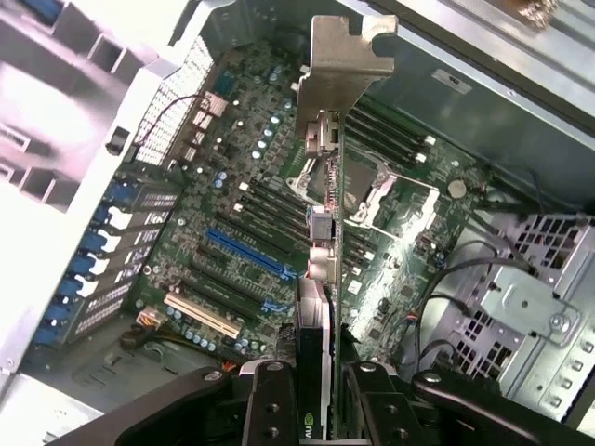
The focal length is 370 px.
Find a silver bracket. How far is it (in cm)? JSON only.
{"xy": [519, 301], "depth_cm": 32.0}
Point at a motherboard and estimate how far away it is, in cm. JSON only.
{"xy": [224, 267], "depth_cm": 39.5}
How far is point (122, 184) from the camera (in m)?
0.274
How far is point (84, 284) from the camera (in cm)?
28.5
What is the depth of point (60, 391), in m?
0.253
